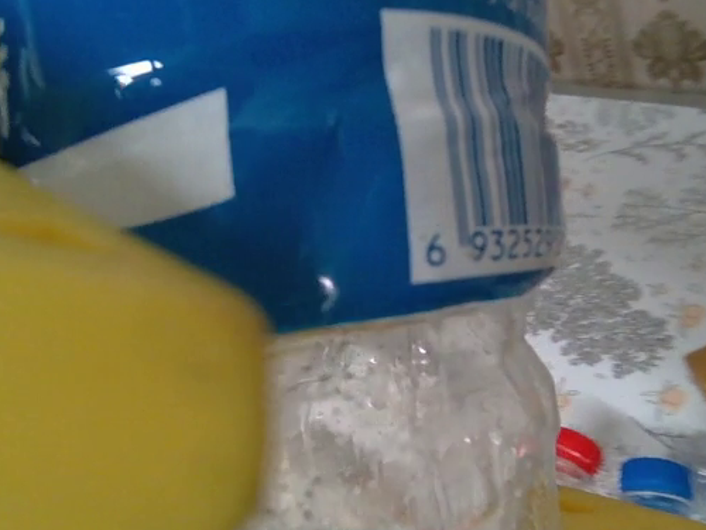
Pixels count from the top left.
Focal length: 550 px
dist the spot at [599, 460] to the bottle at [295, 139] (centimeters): 28.3
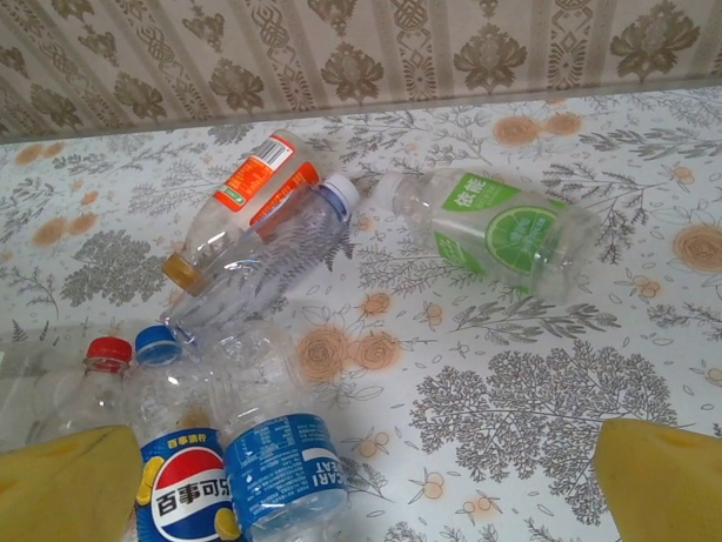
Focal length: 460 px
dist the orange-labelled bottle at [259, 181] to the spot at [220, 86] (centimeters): 22.9
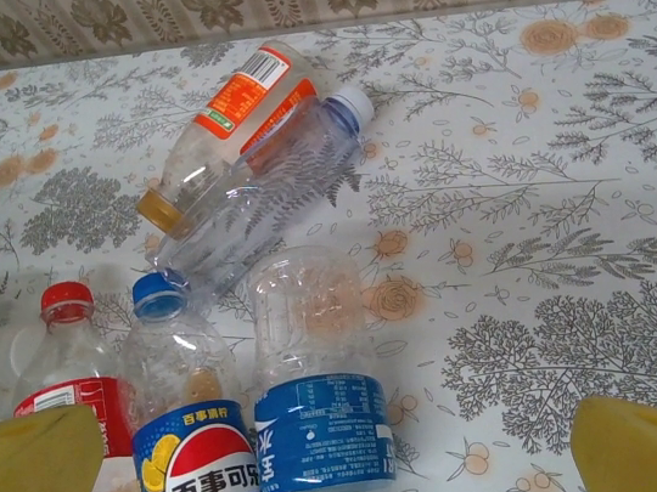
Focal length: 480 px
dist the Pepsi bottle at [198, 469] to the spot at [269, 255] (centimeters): 14.9
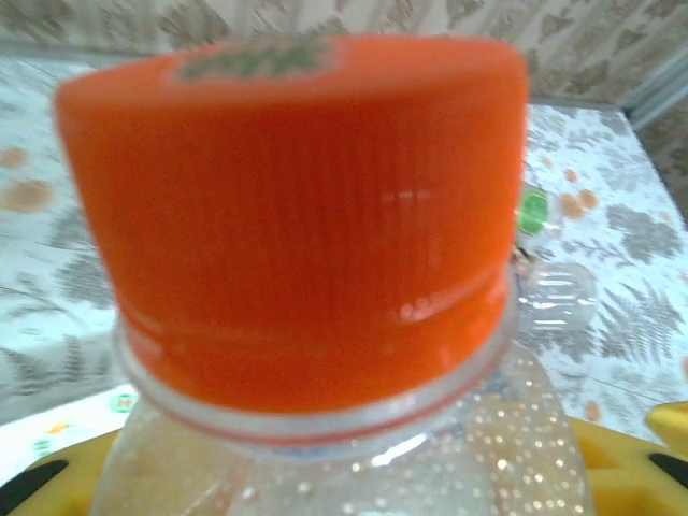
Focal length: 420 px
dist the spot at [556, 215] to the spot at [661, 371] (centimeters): 21.0
